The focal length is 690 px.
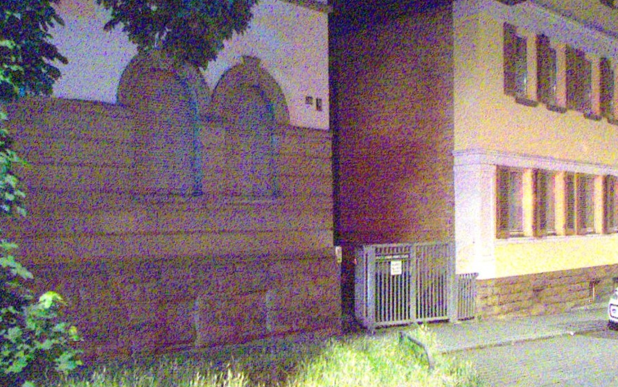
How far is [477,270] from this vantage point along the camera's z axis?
15110 mm

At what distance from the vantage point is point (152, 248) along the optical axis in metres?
8.94

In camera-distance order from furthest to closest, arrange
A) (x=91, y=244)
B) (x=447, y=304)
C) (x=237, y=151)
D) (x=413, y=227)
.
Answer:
(x=413, y=227) > (x=447, y=304) > (x=237, y=151) > (x=91, y=244)

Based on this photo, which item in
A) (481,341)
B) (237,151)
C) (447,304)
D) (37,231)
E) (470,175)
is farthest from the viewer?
(470,175)

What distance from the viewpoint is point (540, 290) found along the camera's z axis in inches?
672

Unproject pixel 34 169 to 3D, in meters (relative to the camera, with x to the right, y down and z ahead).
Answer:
(-3.21, -0.28, 7.78)

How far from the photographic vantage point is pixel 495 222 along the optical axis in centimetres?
1558

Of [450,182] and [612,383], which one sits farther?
[450,182]

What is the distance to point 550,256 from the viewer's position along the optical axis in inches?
686

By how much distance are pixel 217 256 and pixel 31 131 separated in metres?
3.17

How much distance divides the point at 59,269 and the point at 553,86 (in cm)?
1439

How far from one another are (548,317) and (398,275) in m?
4.81

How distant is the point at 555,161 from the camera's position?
17674mm

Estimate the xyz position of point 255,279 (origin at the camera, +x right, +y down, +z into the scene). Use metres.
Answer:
(-0.80, 1.24, 10.22)

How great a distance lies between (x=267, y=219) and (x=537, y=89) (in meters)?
9.35

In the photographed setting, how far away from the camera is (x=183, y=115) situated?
31.7 ft

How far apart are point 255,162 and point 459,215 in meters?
6.50

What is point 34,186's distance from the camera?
7.78 meters

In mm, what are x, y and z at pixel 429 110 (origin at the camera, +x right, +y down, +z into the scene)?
(2642, -1765, 16174)

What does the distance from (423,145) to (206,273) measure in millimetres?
8082

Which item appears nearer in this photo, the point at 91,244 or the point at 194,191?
the point at 91,244

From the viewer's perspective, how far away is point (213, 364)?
27.4 feet
